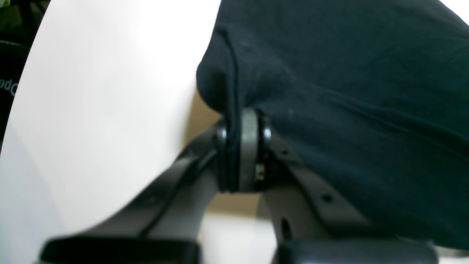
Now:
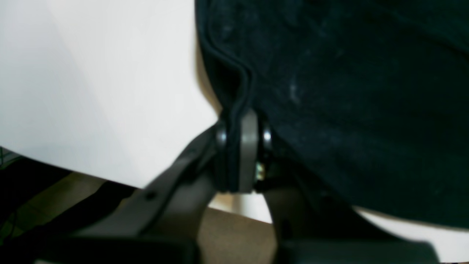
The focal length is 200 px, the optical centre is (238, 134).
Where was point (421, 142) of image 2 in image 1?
out of view
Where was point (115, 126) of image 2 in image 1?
out of view
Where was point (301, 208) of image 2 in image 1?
on the gripper
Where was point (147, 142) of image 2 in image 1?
out of view
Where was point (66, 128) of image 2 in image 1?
out of view
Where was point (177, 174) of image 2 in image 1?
on the gripper
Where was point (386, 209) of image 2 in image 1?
out of view
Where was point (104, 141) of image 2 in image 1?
out of view
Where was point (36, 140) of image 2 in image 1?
out of view
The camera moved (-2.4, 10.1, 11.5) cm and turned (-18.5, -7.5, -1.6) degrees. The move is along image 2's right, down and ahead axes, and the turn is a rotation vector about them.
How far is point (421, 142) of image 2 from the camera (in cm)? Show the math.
In image 1: out of view, so can't triangulate
Depth by eye ~ 12.7 cm
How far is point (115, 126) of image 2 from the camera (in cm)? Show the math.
In image 1: out of view, so can't triangulate
Depth by eye ~ 13.8 cm
